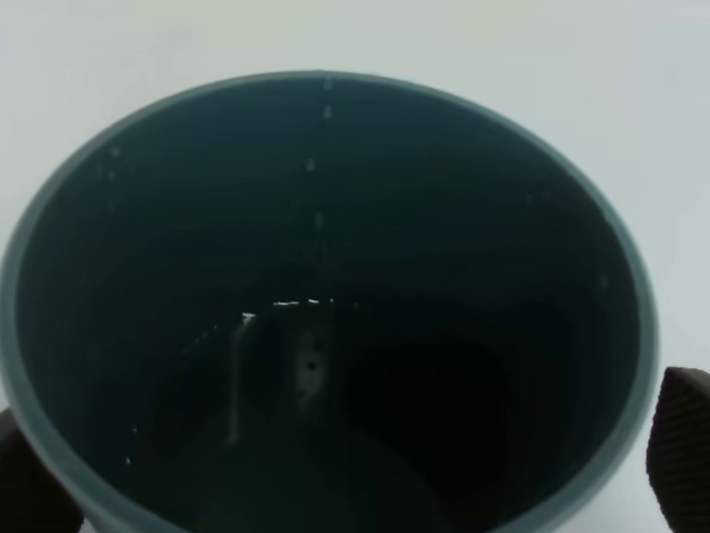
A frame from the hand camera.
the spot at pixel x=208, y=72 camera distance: 252 millimetres.
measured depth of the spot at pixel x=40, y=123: 220 millimetres.
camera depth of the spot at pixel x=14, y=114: 223 millimetres.
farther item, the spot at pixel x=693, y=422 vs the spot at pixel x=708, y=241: The spot at pixel x=708, y=241.
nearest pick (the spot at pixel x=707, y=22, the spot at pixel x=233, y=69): The spot at pixel x=233, y=69.
